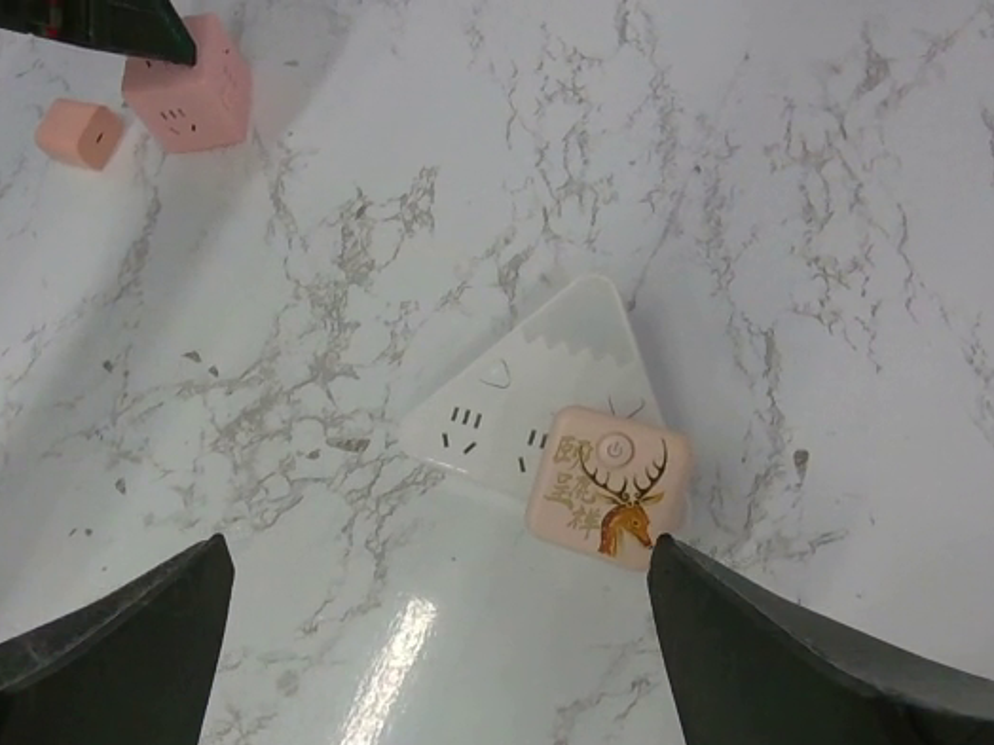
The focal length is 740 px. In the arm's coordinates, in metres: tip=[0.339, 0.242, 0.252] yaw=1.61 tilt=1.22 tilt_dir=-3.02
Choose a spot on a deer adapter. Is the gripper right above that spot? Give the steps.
Deer adapter: at (609, 486)
Going straight down, the gripper lands at: (557, 655)
Error right in the image ~ 0.033 m
Error up in the image ~ 0.056 m
Image right, in the arm's axes = (cos(yaw), sin(yaw)) = (cos(1.61), sin(1.61)) = (-0.039, 0.999)
Image up, in the arm's axes = (-sin(yaw), cos(yaw)) = (-0.999, -0.039)
Move = error right * image right + error up * image up = 0.033 * (-0.039, 0.999) + 0.056 * (-0.999, -0.039) = (-0.057, 0.031) m
New position = tip + move = (0.339, 0.242) + (-0.057, 0.031) = (0.282, 0.273) m
Length of the move = sqrt((-0.057)**2 + 0.031**2) = 0.065 m
Lined up (within 0.02 m)? 0.065 >= 0.02, so no
